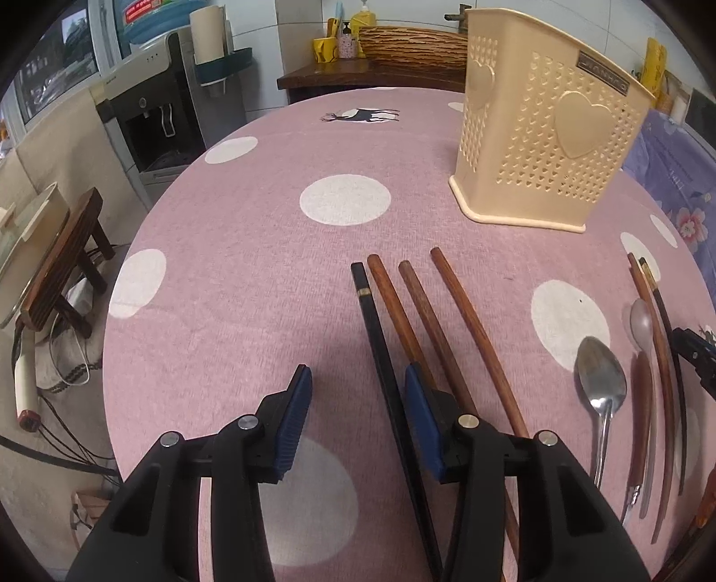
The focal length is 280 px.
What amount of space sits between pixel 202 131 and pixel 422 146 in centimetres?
66.3

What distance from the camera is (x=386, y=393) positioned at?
12.3cm

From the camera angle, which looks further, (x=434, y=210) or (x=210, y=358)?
(x=434, y=210)

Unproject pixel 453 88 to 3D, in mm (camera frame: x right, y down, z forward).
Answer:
(243, -544, 517)

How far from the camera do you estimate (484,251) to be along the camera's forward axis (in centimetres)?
17.2

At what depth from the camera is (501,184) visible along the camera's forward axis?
0.525 ft

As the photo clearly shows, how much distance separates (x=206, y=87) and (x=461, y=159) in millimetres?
732

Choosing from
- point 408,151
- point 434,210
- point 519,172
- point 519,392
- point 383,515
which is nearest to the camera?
point 383,515

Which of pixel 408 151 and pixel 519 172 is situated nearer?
pixel 519 172

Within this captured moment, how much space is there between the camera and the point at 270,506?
94 millimetres

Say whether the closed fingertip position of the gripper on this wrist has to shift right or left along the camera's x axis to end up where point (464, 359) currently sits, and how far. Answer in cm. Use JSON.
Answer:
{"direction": "right", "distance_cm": 5.5}

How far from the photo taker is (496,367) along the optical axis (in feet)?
0.41

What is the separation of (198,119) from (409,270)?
762mm

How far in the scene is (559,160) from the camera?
0.13 meters

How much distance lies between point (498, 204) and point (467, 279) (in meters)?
0.07

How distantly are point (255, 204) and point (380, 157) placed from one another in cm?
12.8

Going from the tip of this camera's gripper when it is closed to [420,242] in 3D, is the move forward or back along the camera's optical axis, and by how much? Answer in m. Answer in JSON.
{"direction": "forward", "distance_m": 0.047}

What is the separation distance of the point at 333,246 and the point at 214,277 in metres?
0.08

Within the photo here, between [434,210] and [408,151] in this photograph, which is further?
[408,151]

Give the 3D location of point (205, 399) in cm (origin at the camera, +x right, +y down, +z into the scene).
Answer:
(-8.1, 5.2, 12.2)

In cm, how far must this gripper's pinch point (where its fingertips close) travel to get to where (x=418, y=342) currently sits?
3.5

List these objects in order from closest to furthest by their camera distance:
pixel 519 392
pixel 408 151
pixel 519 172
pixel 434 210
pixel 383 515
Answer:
1. pixel 383 515
2. pixel 519 392
3. pixel 519 172
4. pixel 434 210
5. pixel 408 151

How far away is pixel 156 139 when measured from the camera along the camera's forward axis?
565 millimetres

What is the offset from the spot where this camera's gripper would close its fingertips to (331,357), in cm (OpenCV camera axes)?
(-1.3, -0.6, 0.5)

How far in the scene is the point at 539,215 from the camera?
0.589ft

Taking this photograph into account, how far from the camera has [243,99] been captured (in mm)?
681

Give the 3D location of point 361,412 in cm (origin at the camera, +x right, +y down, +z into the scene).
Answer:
(0.1, 5.2, 12.0)
